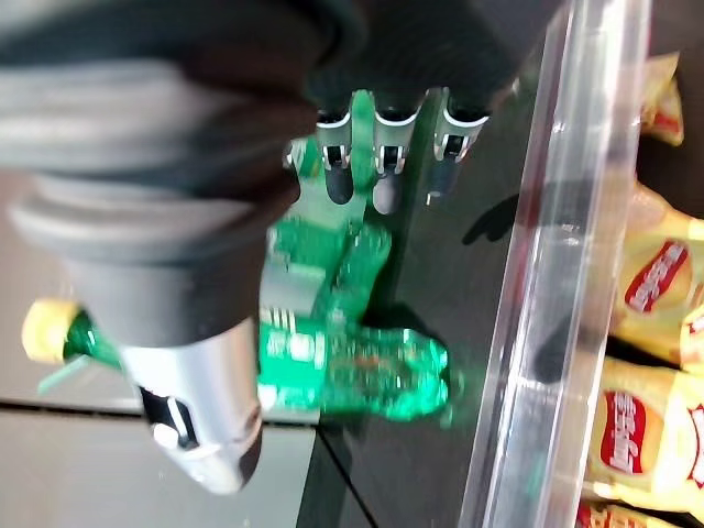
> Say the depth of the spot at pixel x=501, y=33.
About 7.1 centimeters.
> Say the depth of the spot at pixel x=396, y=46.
About 7.0 centimeters.
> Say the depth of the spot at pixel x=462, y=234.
About 25.7 centimeters.
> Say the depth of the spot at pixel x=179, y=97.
About 4.1 centimeters.
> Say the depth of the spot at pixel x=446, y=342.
About 25.7 centimeters.
